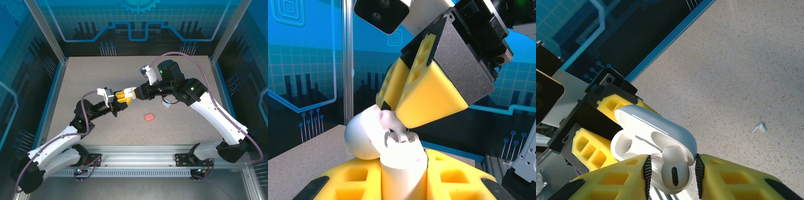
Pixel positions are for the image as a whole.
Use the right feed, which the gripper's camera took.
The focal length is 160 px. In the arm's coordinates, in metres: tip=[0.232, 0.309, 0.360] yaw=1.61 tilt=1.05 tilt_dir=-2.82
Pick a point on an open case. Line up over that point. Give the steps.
Open case: pixel (661, 129)
Where the gripper would land: (673, 162)
Gap right in the image ≈ 0.001 m
Gap up in the image ≈ 0.015 m
Image right, in the arm's axes = (cos(yaw), sin(yaw)) = (cos(1.61), sin(1.61)) = (-0.039, 0.999)
Image up, in the arm's axes = (-sin(yaw), cos(yaw)) = (-0.999, -0.039)
Move = gap right × image right + gap up × image up = 0.001 × (-0.039, 0.999) + 0.015 × (-0.999, -0.039) = (-0.015, 0.000) m
New position = tip + move = (0.232, 0.309) + (-0.015, 0.000) = (0.217, 0.309) m
Length of the move = √((-0.015)² + 0.000²) = 0.015 m
Lined up before moving (within 0.02 m)? 0.015 < 0.02, so yes
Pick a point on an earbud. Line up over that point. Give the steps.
Earbud: pixel (674, 177)
Where the gripper would land: (673, 162)
Gap right in the image ≈ 0.003 m
Gap up in the image ≈ -0.009 m
Image right, in the arm's axes = (cos(yaw), sin(yaw)) = (cos(1.61), sin(1.61)) = (-0.039, 0.999)
Image up, in the arm's axes = (-sin(yaw), cos(yaw)) = (-0.999, -0.039)
Move = gap right × image right + gap up × image up = 0.003 × (-0.039, 0.999) + (-0.009) × (-0.999, -0.039) = (0.009, 0.003) m
New position = tip + move = (0.232, 0.309) + (0.009, 0.003) = (0.241, 0.312) m
Length of the move = √(0.009² + 0.003²) = 0.009 m
Lined up before moving (within 0.02 m)? 0.009 < 0.02, so yes
